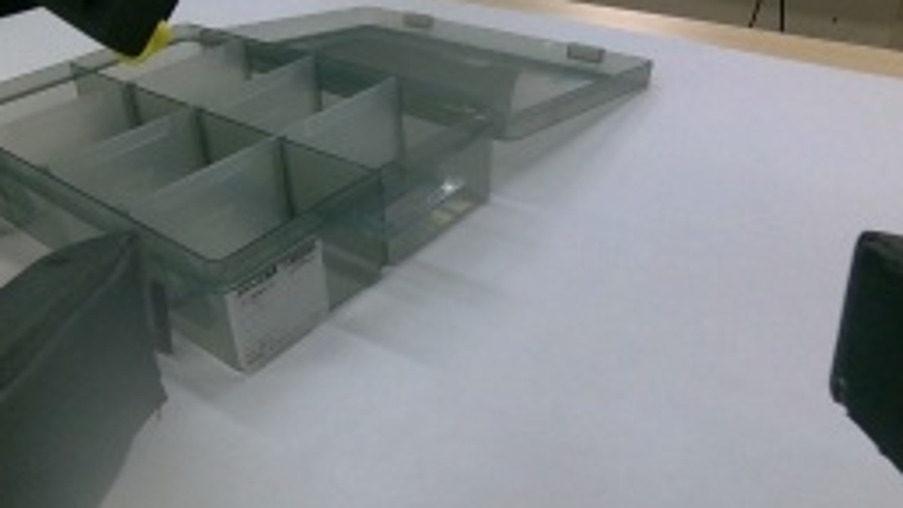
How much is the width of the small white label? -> around 1.2 in
